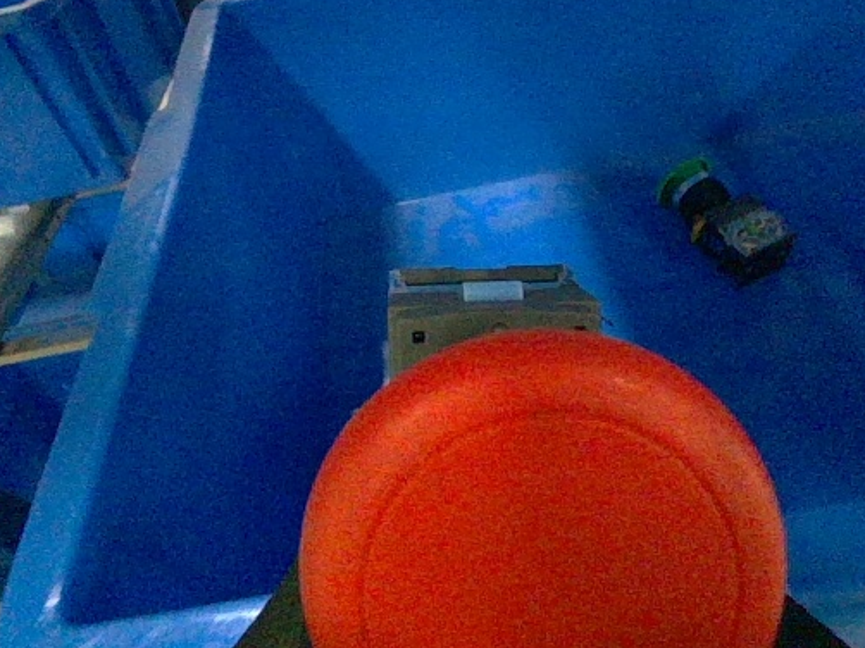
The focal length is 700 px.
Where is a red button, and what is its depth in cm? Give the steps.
Position in the image: (540, 529)
Opposite edges: (307, 506), (779, 506)
Size in pixels = 779 - 307 = 472 px
Actual size ~ 4.5 cm
Depth = focal length * actual size / size in pixels = 700 * 4.5 / 472 = 6.7 cm
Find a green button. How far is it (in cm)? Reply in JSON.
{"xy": [721, 219], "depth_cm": 38.1}
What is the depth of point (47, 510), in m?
0.169
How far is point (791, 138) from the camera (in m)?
0.452
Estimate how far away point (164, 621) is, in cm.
14.5
